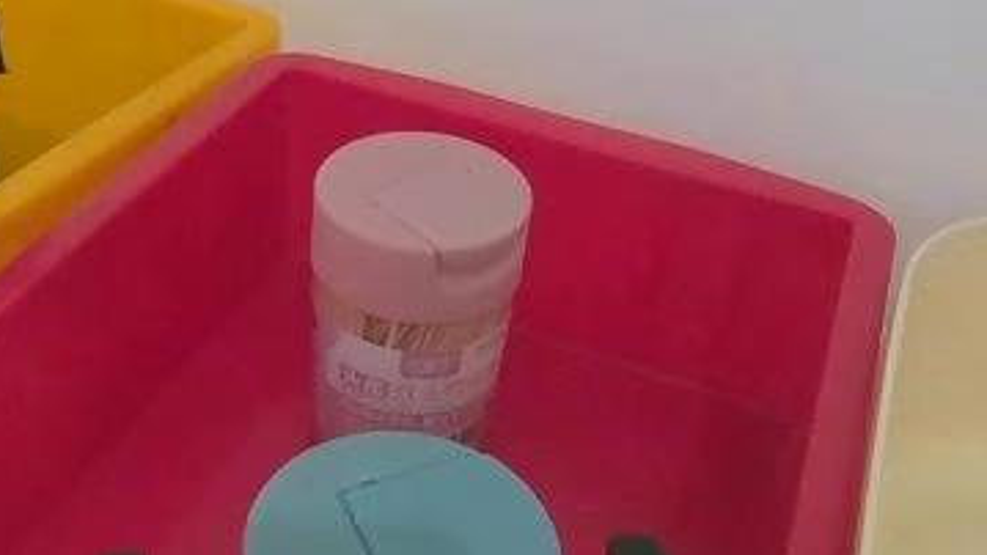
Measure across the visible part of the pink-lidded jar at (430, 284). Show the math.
Physical size ~ 4.7 cm
Opposite edges: (313, 282), (519, 287)
Apparent size = sqrt((519 - 313)**2 + (287 - 282)**2) = 206 px
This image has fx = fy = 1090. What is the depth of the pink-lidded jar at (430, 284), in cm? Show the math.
Distance from the camera = focal length * physical size / apparent size = 1090 * 4.7 / 206 = 24.9 cm
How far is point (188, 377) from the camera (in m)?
0.308
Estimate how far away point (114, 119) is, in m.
0.286
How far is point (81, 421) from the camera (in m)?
0.268
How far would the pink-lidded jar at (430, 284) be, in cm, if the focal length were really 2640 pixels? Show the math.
Distance from the camera = focal length * physical size / apparent size = 2640 * 4.7 / 206 = 60.2 cm
